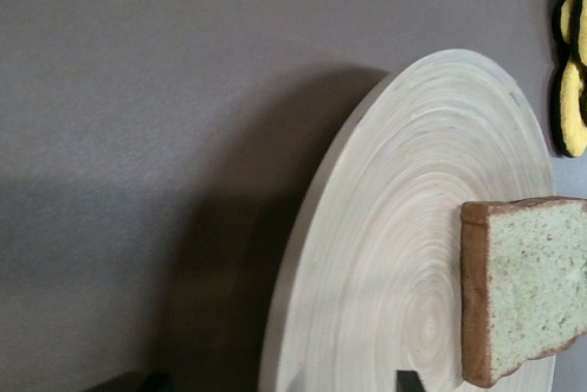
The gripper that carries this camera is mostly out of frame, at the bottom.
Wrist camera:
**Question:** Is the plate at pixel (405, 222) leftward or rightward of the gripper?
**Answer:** right

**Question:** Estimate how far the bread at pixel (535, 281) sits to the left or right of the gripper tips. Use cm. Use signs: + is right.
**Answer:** 15.5

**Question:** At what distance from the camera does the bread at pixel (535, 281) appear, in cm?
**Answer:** 29.8

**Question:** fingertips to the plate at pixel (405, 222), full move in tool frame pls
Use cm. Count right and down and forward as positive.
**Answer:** (5.6, -5.2, 7.2)

